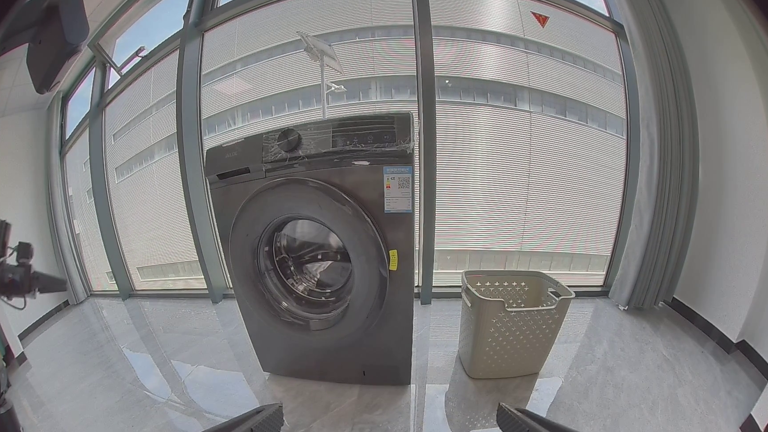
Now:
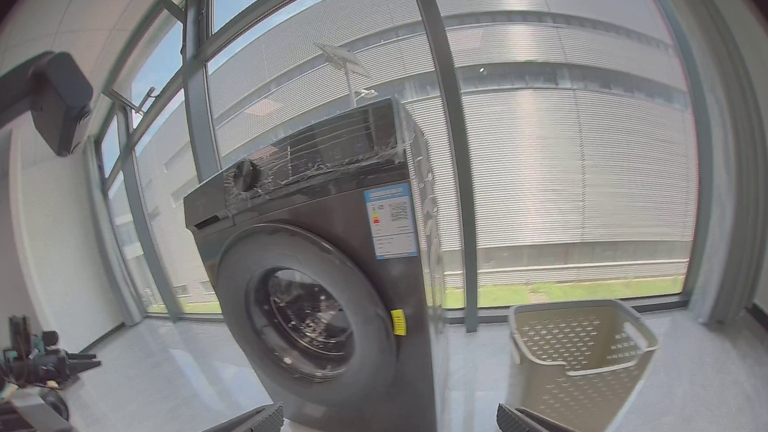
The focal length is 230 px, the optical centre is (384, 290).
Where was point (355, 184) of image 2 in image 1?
[377, 161]
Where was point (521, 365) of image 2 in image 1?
[472, 307]
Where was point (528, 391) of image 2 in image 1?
[478, 328]
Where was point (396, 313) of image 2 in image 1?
[392, 253]
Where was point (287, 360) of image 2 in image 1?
[283, 304]
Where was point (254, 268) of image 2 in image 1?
[275, 215]
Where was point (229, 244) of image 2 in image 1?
[256, 192]
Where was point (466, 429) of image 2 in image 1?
[428, 370]
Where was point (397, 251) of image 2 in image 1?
[400, 208]
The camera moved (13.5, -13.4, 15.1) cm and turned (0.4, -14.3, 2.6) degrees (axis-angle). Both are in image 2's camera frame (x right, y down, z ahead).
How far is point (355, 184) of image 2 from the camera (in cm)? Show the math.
In image 1: (377, 161)
Lens distortion: too large to triangulate
Depth ≈ 32.4 cm
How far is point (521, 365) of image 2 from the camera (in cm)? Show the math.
In image 1: (472, 307)
Lens distortion: too large to triangulate
Depth ≈ 47.1 cm
